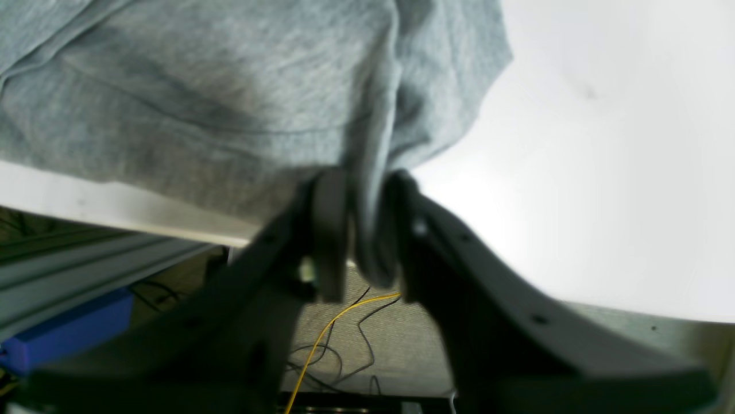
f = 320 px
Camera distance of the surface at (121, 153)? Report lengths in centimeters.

11.1 centimeters.

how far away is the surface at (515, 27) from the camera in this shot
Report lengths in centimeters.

12.5 centimeters.

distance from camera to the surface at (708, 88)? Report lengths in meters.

0.129 meters.

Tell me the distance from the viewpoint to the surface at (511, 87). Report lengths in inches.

4.9 inches.

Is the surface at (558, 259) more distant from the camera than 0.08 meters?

Yep.

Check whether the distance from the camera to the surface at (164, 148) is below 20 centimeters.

Yep.

